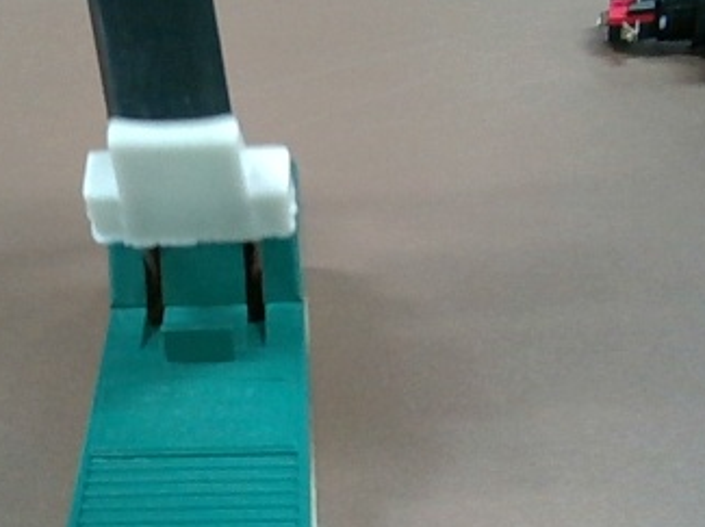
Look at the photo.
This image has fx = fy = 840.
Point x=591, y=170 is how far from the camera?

Looks like 28.9 centimeters.

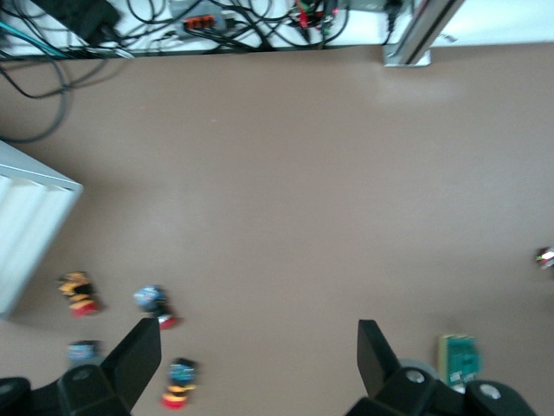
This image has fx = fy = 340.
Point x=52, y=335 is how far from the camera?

Looks like 60.3 centimeters.

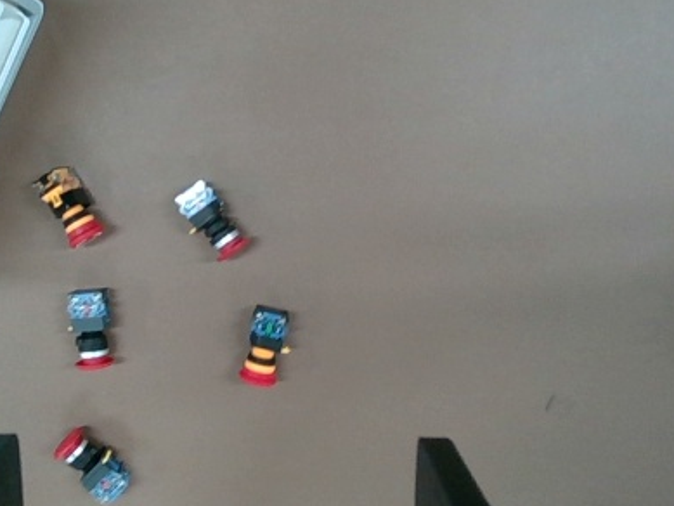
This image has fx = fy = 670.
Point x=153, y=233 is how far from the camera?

Looks like 66.0 centimeters.

